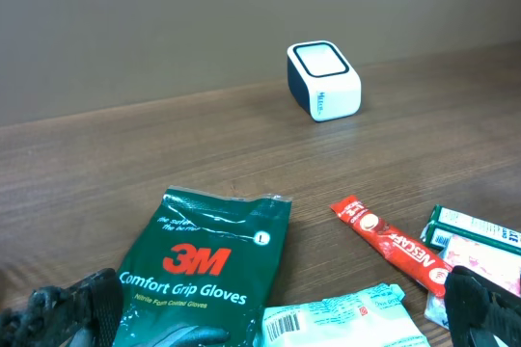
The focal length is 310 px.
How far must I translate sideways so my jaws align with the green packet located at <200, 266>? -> Left by 7.1 centimetres.
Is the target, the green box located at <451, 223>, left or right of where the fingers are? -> Right.
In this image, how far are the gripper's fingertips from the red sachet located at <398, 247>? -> About 20.1 centimetres.
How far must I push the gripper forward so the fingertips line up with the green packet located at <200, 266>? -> About 12.8 centimetres.
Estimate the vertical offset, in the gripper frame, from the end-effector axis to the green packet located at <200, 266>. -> Down by 11.1 centimetres.
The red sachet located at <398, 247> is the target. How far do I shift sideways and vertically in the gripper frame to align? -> Right by 9.8 centimetres, down by 10.2 centimetres.
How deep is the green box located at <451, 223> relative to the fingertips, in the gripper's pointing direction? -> About 16.1 centimetres.
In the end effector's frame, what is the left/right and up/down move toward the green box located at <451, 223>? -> Right by 14.8 centimetres, down by 9.0 centimetres.
